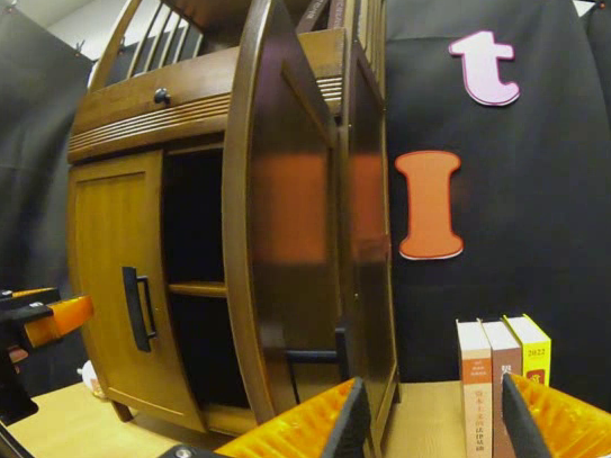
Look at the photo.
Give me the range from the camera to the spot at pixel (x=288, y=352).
Around 18.9 cm
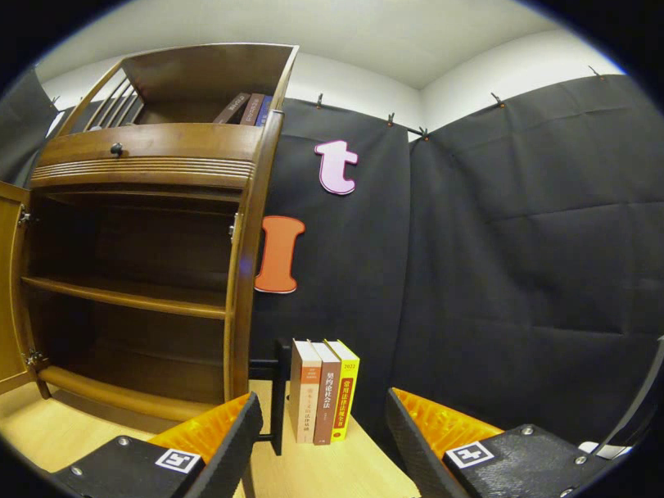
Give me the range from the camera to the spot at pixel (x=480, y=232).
Around 87.4 cm
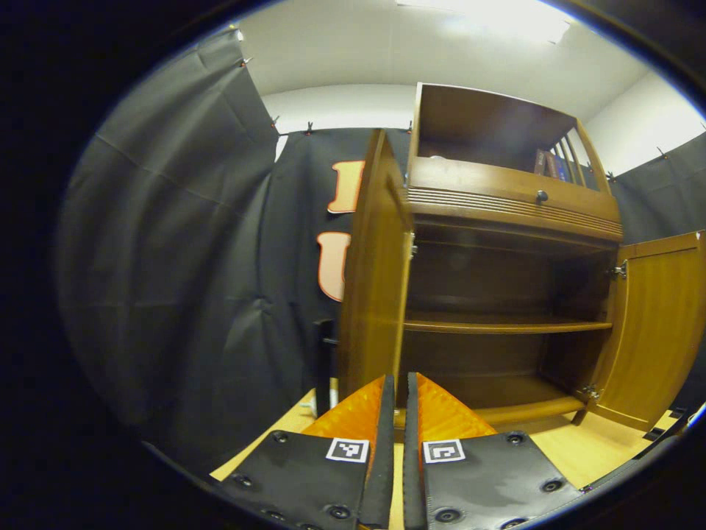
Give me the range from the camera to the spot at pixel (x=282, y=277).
Around 100.2 cm
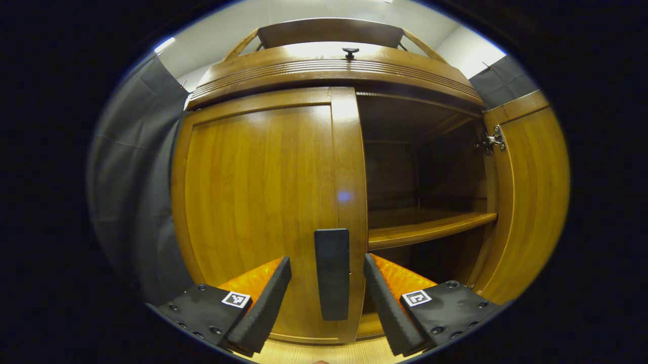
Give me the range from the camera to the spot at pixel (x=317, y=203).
Around 16.8 cm
